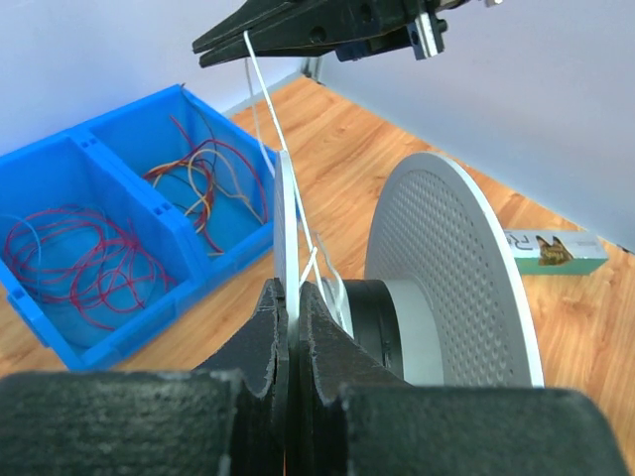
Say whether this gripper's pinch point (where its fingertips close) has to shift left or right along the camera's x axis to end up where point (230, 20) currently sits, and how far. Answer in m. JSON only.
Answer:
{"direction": "left", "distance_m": 0.039}

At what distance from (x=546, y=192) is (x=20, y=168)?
2.564 ft

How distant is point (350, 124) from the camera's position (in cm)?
76.4

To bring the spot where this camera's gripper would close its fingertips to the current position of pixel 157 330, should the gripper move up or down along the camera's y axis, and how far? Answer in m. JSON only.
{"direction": "down", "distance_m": 0.078}

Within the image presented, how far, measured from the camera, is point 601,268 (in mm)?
631

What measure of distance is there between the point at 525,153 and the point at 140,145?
2.015 ft

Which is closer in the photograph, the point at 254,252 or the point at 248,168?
the point at 254,252

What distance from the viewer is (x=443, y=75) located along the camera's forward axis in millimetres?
746

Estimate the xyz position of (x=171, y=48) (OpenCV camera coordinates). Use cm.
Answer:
(-20.2, -26.1, 58.0)

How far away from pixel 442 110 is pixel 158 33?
493mm

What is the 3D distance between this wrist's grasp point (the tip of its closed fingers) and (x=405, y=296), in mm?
52

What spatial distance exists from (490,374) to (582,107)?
2.188 ft

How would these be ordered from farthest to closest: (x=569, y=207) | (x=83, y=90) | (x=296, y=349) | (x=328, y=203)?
(x=569, y=207) > (x=328, y=203) > (x=83, y=90) > (x=296, y=349)

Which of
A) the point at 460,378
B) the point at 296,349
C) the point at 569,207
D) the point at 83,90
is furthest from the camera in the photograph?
the point at 569,207

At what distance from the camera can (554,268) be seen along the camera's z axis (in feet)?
1.948

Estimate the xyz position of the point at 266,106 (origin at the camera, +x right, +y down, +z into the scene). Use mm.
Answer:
(-91, -233, 758)

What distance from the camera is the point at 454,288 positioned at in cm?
15.2

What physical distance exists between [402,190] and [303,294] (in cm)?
9.0

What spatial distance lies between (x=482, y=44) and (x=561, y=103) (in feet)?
0.493

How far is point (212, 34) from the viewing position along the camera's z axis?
0.771 ft

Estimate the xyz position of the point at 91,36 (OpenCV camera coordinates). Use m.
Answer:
(-0.259, -0.232, 0.478)

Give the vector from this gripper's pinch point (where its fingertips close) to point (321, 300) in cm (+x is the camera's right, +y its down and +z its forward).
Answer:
(0.9, 0.0, -2.2)

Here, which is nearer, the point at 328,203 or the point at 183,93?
the point at 183,93

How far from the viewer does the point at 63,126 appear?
0.505m

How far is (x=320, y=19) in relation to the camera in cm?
20.6

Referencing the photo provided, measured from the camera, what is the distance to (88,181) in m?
0.511

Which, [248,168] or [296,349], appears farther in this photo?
[248,168]
